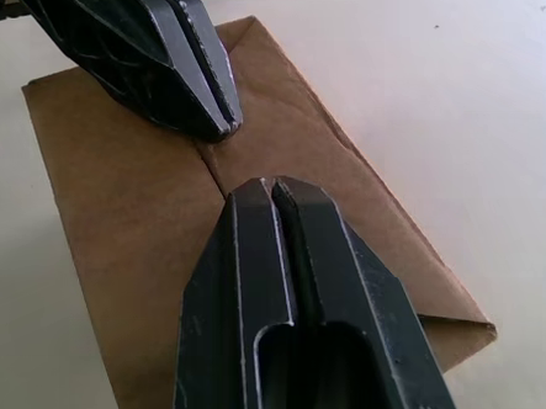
From the viewpoint of this photo, the spot at pixel (x=512, y=104) is 20.9 cm away.
Of the spot at pixel (x=502, y=90) and the spot at pixel (x=318, y=247), the more distant from the viewpoint is the spot at pixel (x=502, y=90).
From the viewpoint of this photo, the spot at pixel (x=456, y=109) is 20.4 cm away.
